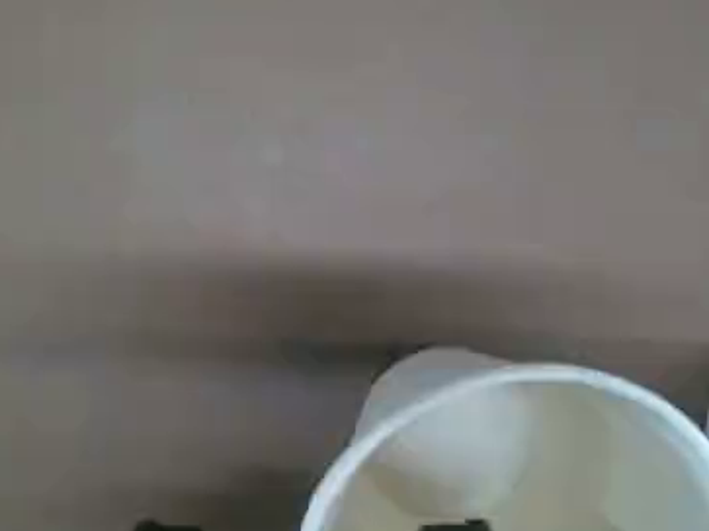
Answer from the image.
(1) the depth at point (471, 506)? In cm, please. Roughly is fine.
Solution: 22
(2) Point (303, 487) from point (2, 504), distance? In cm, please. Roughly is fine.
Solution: 9
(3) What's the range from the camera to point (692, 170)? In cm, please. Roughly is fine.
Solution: 23
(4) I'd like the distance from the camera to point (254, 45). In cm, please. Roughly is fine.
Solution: 23
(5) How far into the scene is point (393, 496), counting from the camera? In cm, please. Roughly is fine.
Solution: 22
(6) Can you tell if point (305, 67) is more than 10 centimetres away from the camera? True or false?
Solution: true
